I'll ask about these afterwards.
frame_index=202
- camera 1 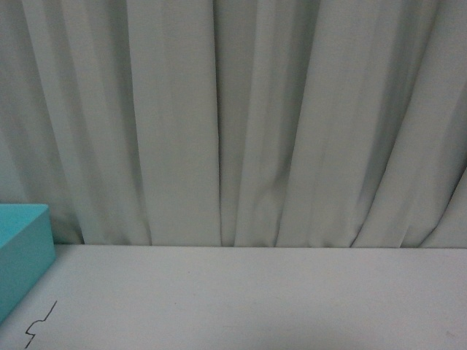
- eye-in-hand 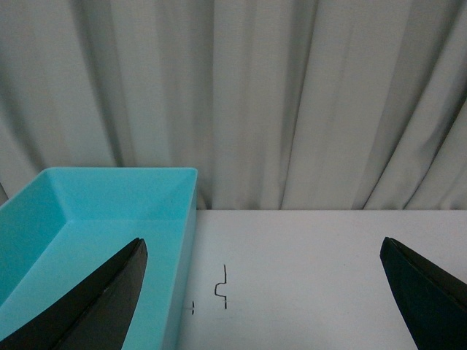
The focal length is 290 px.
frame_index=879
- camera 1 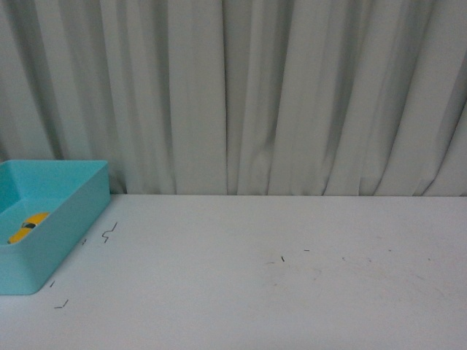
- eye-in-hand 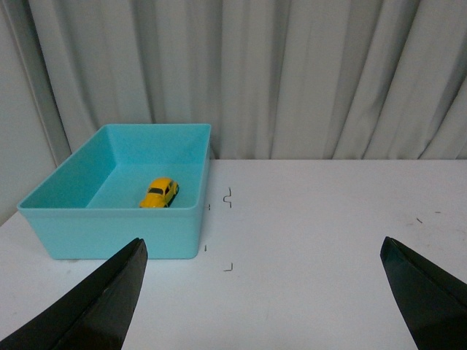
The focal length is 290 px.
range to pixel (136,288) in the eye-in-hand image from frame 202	9 cm.
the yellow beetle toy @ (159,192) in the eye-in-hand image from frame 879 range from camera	49 cm.
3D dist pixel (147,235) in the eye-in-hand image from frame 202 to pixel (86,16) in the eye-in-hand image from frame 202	32 cm.
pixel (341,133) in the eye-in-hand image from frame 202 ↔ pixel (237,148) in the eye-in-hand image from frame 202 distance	16 cm.
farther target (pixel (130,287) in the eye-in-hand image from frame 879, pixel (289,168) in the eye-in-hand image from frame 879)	Pixel (289,168) in the eye-in-hand image from frame 879.
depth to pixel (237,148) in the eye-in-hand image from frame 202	46 cm.
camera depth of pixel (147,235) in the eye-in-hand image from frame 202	47 cm.
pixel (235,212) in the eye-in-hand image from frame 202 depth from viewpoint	53 cm.
